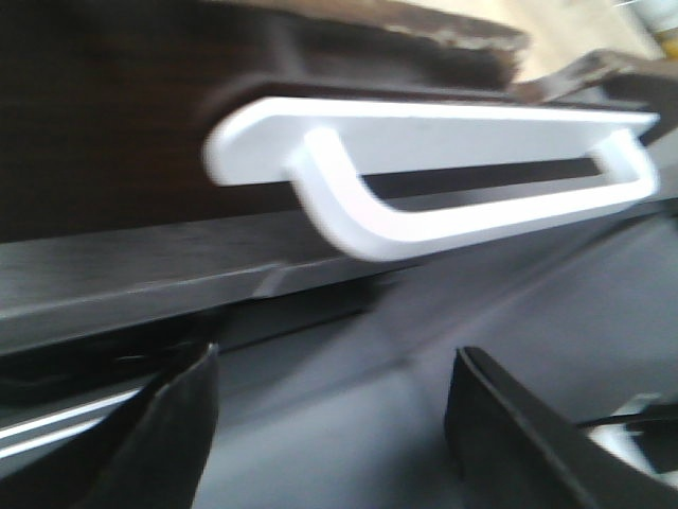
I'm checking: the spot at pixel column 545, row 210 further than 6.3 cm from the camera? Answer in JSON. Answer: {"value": true}
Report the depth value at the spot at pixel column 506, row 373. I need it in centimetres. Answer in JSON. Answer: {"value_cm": 10.1}
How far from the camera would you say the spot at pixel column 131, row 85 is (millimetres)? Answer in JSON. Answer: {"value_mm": 90}
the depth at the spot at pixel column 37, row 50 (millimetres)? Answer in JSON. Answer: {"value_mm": 77}
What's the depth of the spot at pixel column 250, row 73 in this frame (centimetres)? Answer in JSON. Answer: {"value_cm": 9.9}
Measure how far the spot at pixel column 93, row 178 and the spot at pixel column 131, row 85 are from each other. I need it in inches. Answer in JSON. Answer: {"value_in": 1.2}
